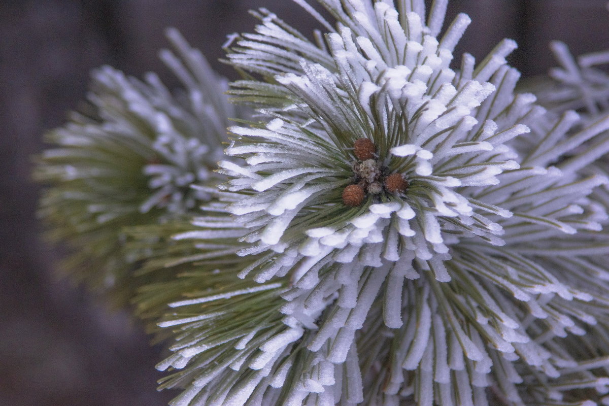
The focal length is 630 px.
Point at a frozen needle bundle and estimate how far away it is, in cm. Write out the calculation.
Location: (132, 164)
Edges: (64, 268), (200, 54)
Apparent span = √((200 − 64)² + (268 − 54)²) = 254 px
Physical span ≈ 9.0 cm
Distance = focal length × physical span / apparent span = 630 × 9.0 / 254 = 22.3 cm
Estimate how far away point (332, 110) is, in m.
0.149
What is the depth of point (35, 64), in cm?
28.9
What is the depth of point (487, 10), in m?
0.239
